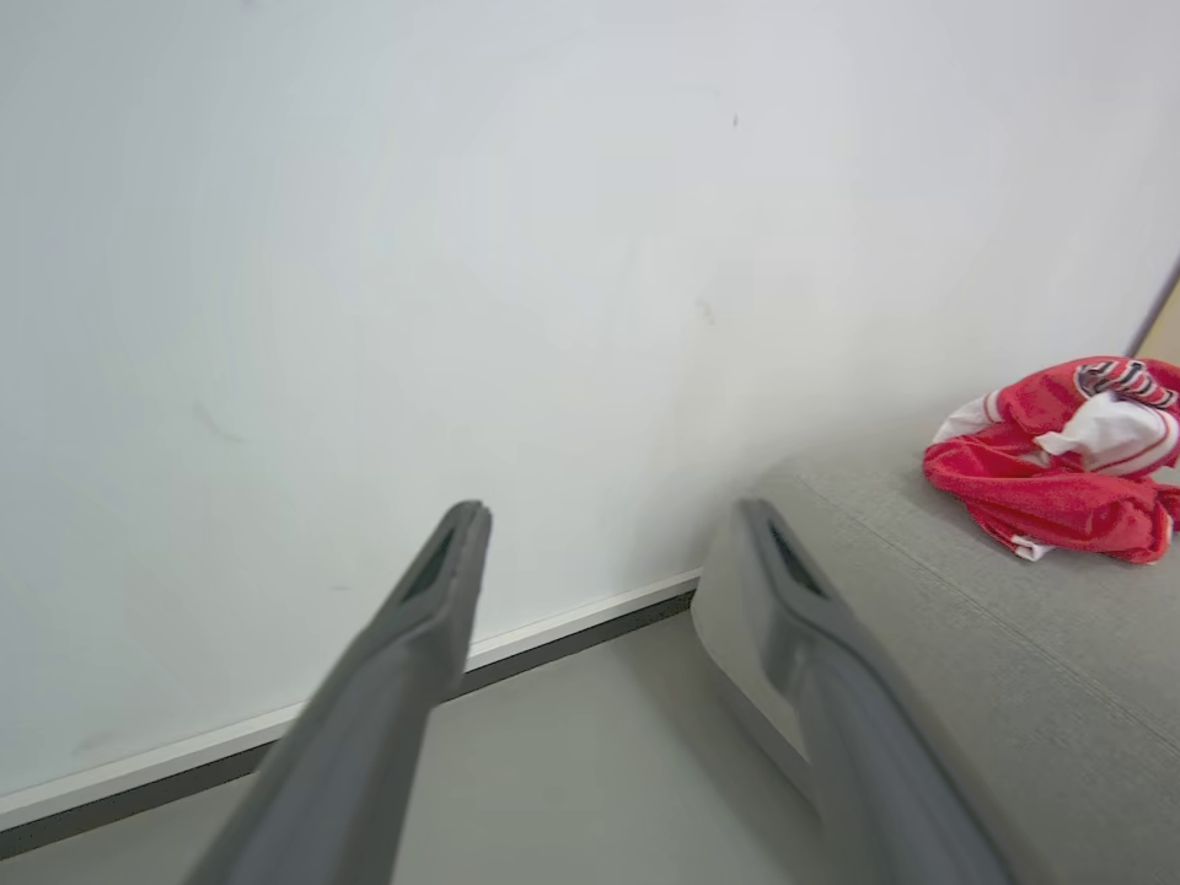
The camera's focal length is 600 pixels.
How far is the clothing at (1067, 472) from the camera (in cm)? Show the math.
Physical span ≈ 14.3 cm
Edges: (1066, 547), (1070, 362)
Apparent span = √((1070 − 1066)² + (547 − 362)²) = 185 px
Depth = focal length × physical span ÷ apparent span = 600 × 14.3 ÷ 185 = 46.4 cm
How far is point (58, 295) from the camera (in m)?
0.313
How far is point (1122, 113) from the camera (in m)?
0.806
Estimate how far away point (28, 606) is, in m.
0.380
